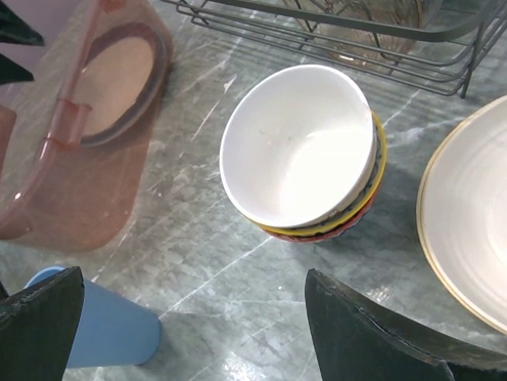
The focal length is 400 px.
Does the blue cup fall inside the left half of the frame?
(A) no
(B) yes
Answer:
B
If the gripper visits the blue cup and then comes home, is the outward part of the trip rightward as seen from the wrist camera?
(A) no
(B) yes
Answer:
A
